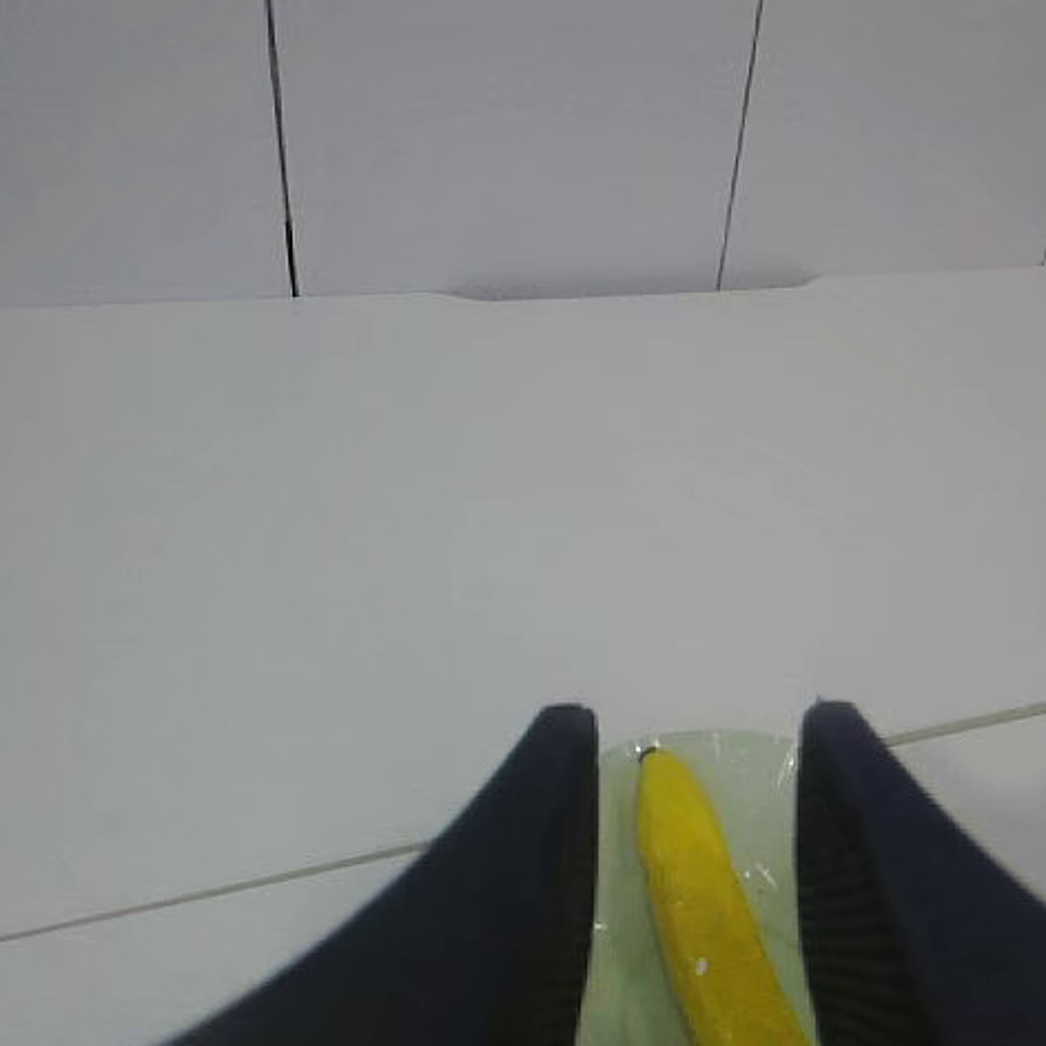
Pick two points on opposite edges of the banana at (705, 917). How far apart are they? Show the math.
True span ~ 3.8 cm
Edges: (659, 937), (744, 901)
Span in the image = sqrt((744 - 659)**2 + (937 - 901)**2) = 92 px
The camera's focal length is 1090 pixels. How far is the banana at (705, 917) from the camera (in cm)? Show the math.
Distance = focal length * true span / span in the image = 1090 * 3.8 / 92 = 45.0 cm
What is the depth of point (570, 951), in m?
0.10
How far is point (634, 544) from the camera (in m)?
0.72
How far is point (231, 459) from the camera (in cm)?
74.6
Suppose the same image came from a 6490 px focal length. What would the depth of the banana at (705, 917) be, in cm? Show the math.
Distance = focal length * true span / span in the image = 6490 * 3.8 / 92 = 268.1 cm
